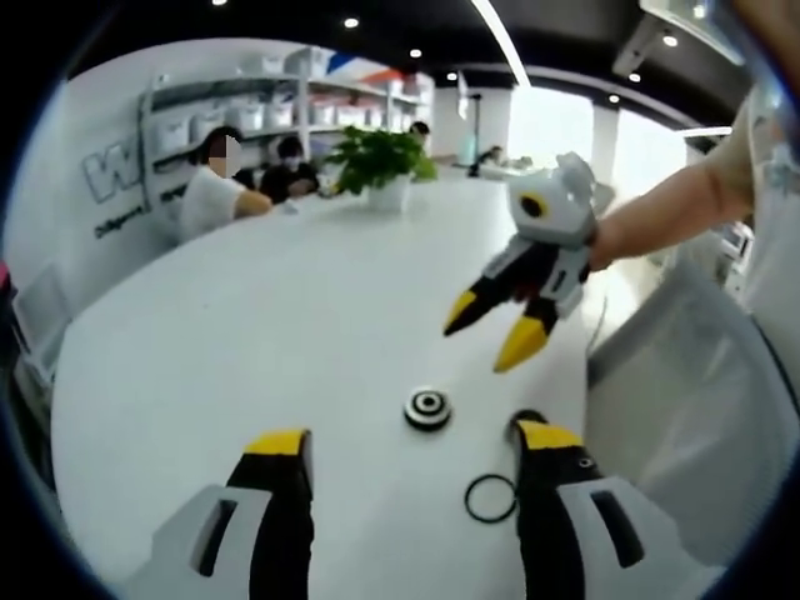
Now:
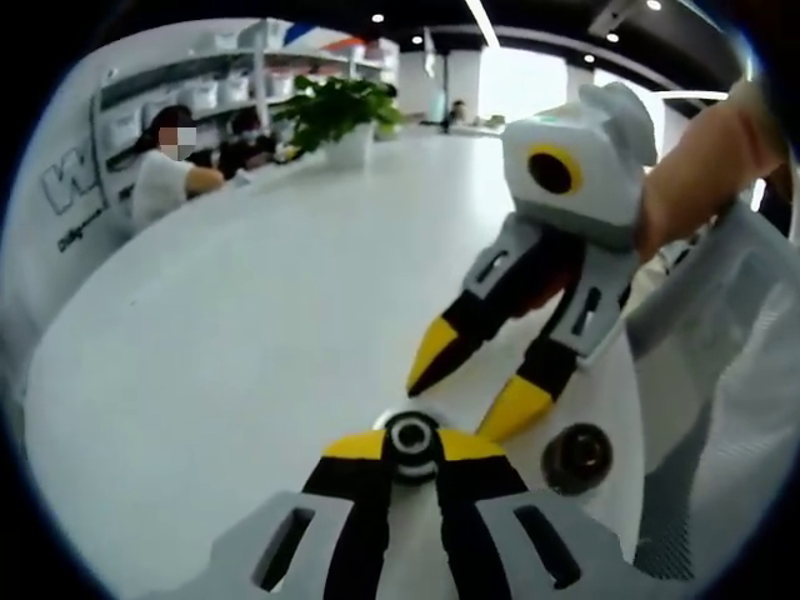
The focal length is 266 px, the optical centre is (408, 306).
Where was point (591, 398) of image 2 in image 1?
[546, 398]
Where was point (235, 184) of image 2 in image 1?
[284, 211]
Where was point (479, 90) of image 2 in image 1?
[509, 130]
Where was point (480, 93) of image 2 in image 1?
[510, 132]
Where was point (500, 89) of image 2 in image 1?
[529, 129]
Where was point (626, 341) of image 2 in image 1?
[585, 367]
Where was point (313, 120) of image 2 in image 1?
[359, 167]
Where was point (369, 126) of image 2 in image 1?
[407, 177]
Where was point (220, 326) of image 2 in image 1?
[296, 332]
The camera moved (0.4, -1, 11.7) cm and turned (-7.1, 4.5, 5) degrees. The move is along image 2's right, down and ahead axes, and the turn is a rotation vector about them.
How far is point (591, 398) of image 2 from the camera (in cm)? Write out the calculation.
Match in image 1: (546, 398)
Lens distortion: too large to triangulate
Estimated depth ≈ 14.8 cm
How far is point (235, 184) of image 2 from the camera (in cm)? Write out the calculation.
Match in image 1: (284, 211)
Lens distortion: too large to triangulate
Estimated depth ≈ 71.5 cm
